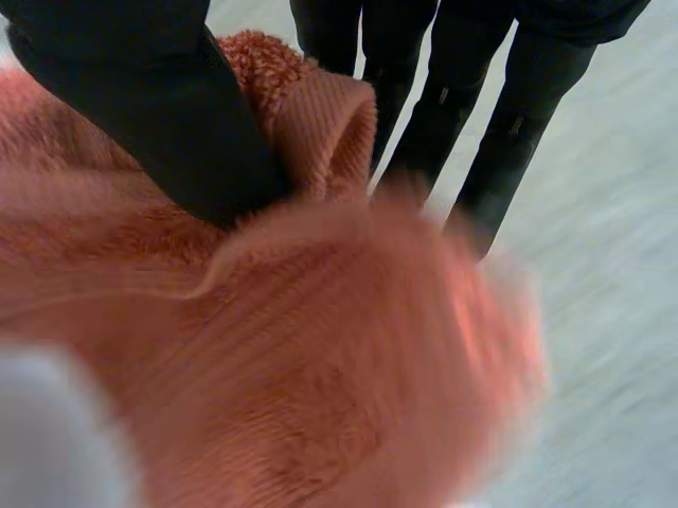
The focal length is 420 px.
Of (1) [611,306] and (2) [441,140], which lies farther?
(1) [611,306]

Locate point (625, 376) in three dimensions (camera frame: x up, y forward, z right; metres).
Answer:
(-0.137, 0.449, 0.315)

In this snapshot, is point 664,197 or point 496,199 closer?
point 496,199

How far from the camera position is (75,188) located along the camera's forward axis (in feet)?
0.33

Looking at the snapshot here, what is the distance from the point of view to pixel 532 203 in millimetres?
446

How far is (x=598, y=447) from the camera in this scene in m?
0.46

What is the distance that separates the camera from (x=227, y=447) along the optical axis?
0.10 metres

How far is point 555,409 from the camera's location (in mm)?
463

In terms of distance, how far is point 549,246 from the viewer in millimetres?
447

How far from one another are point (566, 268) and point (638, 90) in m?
0.19

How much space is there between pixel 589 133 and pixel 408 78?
1.268ft

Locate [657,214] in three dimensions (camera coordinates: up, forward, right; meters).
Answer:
(0.037, 0.422, 0.329)

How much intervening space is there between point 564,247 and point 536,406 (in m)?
0.18

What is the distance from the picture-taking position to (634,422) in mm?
451

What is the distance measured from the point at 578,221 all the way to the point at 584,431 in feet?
0.77

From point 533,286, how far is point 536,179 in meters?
0.12

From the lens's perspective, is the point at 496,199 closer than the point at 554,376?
Yes

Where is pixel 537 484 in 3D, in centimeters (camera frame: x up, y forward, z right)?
(-26.7, 47.2, 23.1)

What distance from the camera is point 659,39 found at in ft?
1.32

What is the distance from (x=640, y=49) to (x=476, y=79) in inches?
16.24

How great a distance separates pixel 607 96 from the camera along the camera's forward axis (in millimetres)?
419
